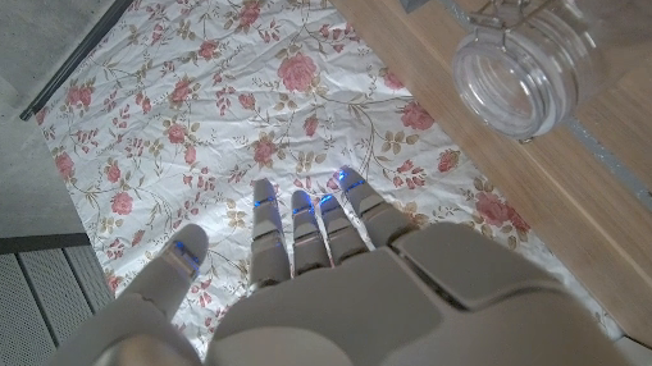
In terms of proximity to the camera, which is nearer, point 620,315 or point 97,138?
point 620,315

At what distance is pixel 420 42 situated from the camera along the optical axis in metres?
0.433

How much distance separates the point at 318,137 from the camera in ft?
2.003

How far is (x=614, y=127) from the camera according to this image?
10.26 inches

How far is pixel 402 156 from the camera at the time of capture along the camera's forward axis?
0.567 meters

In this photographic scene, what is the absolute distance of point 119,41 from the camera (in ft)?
2.588

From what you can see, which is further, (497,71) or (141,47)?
(141,47)

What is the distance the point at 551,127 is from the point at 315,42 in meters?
0.547

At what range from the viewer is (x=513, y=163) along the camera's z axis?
434 millimetres

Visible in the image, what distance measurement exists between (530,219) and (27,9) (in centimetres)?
122.7

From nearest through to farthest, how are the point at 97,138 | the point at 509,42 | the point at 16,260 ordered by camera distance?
the point at 509,42, the point at 97,138, the point at 16,260

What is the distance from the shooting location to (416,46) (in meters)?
0.449

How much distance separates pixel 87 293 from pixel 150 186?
105.9cm

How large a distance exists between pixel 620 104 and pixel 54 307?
1.766m

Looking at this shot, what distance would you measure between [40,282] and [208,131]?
4.037ft

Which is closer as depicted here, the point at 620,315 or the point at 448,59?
the point at 448,59

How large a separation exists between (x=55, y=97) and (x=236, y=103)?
65.5 cm

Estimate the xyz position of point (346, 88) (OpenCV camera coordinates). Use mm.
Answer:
(40, -180, 624)

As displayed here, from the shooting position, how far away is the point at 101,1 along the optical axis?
811 mm

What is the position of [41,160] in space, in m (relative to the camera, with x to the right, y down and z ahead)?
(-1.104, -0.080, 1.019)

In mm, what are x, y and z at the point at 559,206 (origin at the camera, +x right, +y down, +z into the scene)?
(303, 30, 406)

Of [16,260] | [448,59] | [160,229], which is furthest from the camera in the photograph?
[16,260]

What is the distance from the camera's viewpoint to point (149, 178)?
2.251ft
